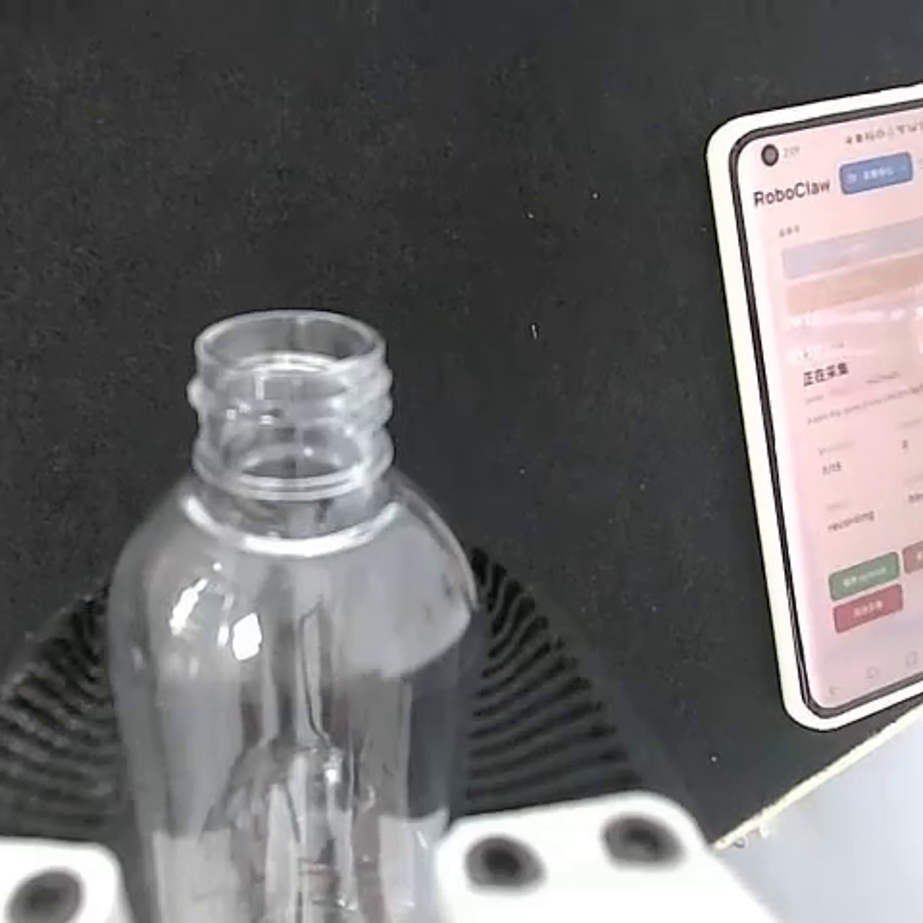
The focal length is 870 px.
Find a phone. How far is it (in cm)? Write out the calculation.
Pixel: (870, 397)
Opposite edges: (826, 100), (901, 699)
Apparent span = √((901 − 826)² + (699 − 100)²) = 604 px
Actual span ≈ 16.5 cm
Distance = focal length × actual span ÷ apparent span = 870 × 16.5 ÷ 604 = 23.8 cm
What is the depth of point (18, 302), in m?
0.178
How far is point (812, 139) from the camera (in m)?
0.219
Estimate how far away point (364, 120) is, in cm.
19.2
